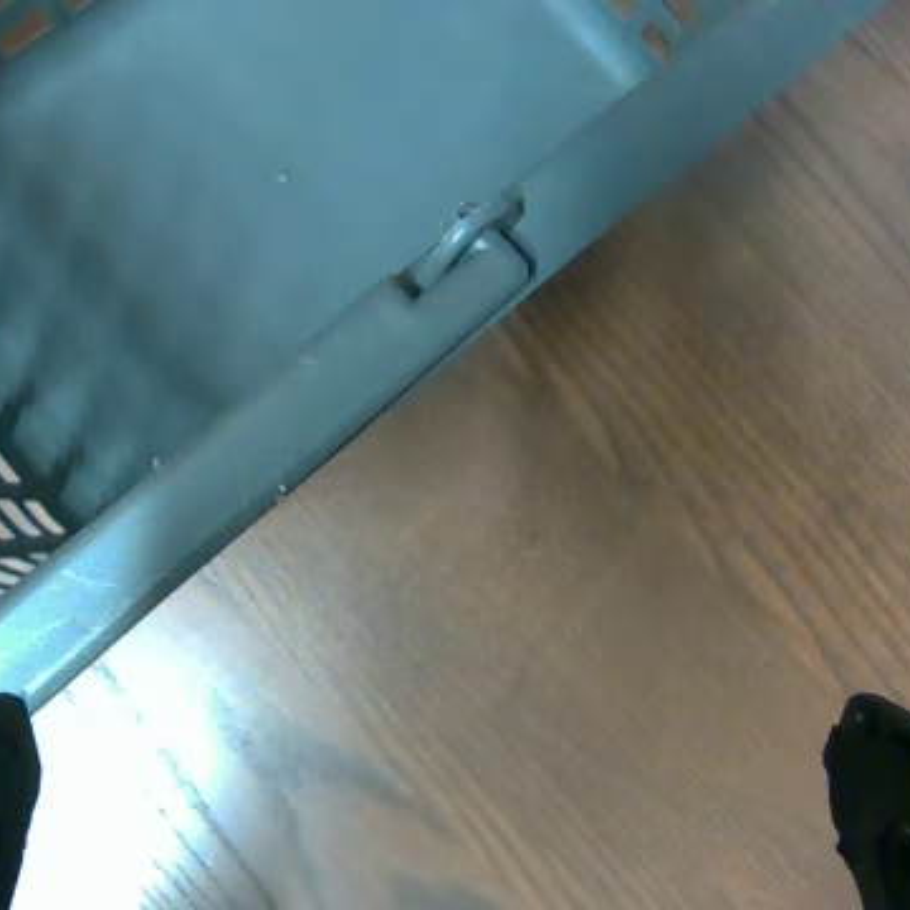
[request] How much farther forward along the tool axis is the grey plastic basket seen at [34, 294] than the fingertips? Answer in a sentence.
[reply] Measured along the approach axis, the fingertips are short of the grey plastic basket seen at [34, 294] by 30.8 centimetres.
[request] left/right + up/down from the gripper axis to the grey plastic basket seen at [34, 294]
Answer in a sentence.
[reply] To center the grey plastic basket seen at [34, 294] on the tool axis, the gripper moves 18.5 centimetres to the left and 2.9 centimetres down.
